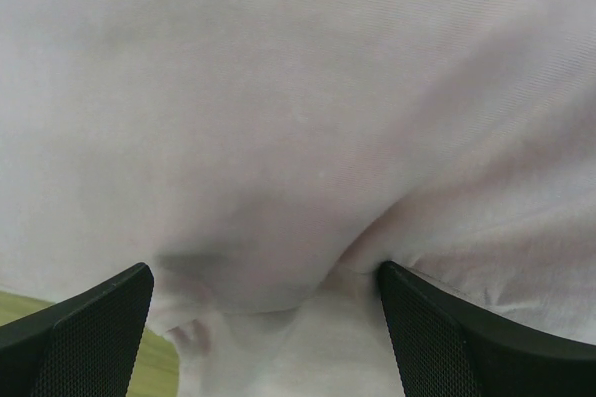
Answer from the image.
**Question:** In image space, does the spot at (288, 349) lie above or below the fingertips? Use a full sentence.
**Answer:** In the image, the spot at (288, 349) is below the fingertips.

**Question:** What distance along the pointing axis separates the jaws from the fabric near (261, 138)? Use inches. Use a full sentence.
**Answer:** Along the gripper's pointing direction, the fabric lies ahead of the fingertips by 1.2 inches.

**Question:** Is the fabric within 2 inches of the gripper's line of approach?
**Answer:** Yes.

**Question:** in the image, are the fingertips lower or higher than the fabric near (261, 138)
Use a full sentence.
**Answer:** The fingertips are lower in the image.

